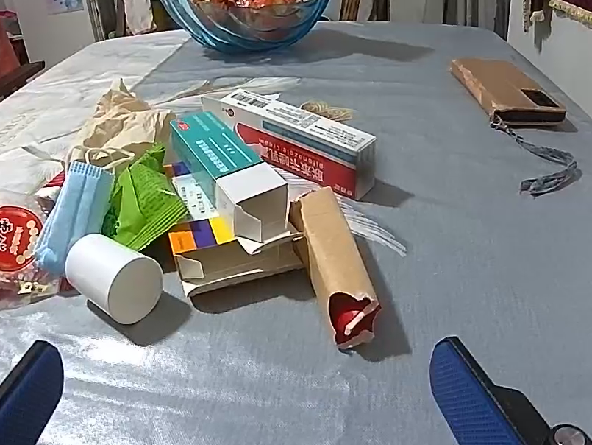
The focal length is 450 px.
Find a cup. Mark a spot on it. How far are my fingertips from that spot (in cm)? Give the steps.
Where the fingertips would meet: pixel (254, 342), depth ≈ 12.9 cm
Cup: pixel (115, 278), depth ≈ 21.4 cm
Ahead = object depth − fingertip depth = 21.4 − 12.9 = 8.5 cm
Right of the fingertips ≈ -6.7 cm
Down from the fingertips ≈ -0.6 cm
Straight-line distance = √(ahead² + right² + down²) = √(8.5² + (-6.7)² + (-0.6)²) = 10.8 cm
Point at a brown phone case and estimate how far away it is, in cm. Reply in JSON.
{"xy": [505, 90], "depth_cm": 39.0}
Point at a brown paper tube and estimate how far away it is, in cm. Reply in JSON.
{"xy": [336, 264], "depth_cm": 21.1}
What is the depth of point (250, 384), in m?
0.196
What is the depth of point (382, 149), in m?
0.357
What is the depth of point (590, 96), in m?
0.772
